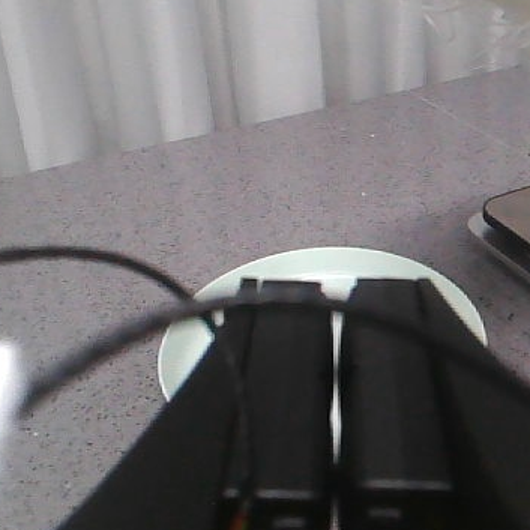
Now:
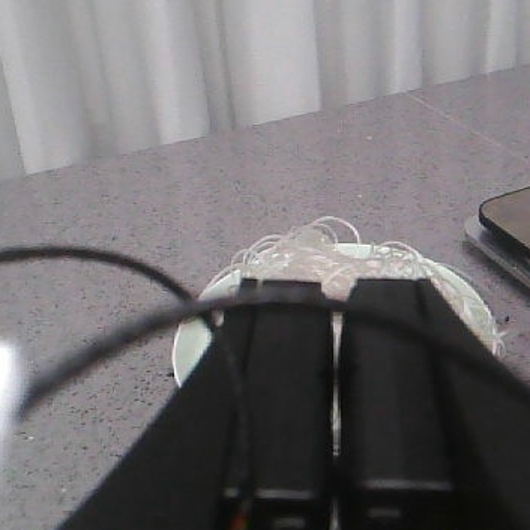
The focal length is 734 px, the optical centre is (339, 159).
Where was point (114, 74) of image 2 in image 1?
[118, 71]
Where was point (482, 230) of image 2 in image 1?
[486, 228]
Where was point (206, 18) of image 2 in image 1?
[210, 16]
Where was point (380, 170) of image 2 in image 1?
[384, 168]
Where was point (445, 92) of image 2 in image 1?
[448, 90]
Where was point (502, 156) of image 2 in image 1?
[505, 155]
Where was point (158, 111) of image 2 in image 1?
[161, 109]
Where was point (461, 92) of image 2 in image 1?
[465, 90]
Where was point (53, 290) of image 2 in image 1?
[57, 287]
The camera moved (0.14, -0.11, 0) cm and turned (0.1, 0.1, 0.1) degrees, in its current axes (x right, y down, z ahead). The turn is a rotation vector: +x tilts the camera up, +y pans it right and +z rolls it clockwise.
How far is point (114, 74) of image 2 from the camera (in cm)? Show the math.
In image 1: (118, 71)
Lens distortion: small
Without the rotation = (118, 71) rotated by (-0.1, -0.1, -0.1) degrees = (116, 73)
Shift in x = 116 − 114 = 2 px, too small to triangulate
Depth ≈ 73.6 cm
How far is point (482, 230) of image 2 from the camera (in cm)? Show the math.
In image 1: (486, 228)
Lens distortion: small
Without the rotation = (486, 228) rotated by (-0.1, -0.1, -0.1) degrees = (485, 229)
Shift in x = 485 − 482 = 3 px, too small to triangulate
Depth ≈ 51.7 cm
